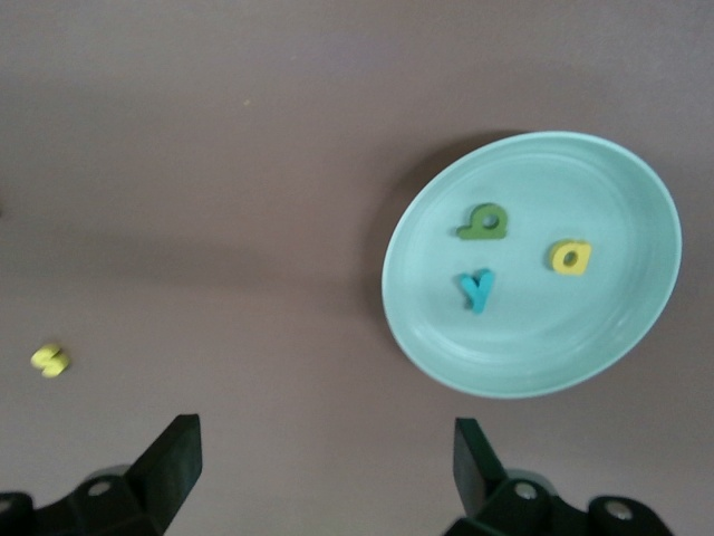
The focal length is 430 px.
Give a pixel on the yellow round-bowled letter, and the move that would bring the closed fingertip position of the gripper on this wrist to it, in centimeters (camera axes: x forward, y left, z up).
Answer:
[569, 257], offset (14.1, -16.0, 6.8)

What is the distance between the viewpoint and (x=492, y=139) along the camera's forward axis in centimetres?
27.7

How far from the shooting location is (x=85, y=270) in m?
0.32

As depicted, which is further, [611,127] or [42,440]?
[42,440]

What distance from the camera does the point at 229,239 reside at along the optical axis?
30.9 cm

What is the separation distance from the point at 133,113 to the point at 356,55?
5.74 inches

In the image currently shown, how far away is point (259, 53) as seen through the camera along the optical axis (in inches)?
10.14

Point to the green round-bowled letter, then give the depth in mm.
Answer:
(482, 221), 292 mm

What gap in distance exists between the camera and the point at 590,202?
0.29 metres

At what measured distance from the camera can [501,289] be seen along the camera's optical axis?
1.044 feet

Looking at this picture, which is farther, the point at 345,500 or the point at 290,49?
the point at 345,500

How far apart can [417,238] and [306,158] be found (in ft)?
0.30

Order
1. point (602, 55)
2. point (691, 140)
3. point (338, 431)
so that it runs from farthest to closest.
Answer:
1. point (338, 431)
2. point (691, 140)
3. point (602, 55)

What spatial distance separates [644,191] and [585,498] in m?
0.31

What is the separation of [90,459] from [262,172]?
13.15 inches

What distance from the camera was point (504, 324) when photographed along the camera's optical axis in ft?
1.09

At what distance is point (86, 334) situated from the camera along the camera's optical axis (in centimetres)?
34.6

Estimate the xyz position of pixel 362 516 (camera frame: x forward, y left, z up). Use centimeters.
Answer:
(43.5, -0.2, -25.0)

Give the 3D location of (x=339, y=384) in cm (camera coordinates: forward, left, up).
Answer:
(36.4, 1.7, -9.7)
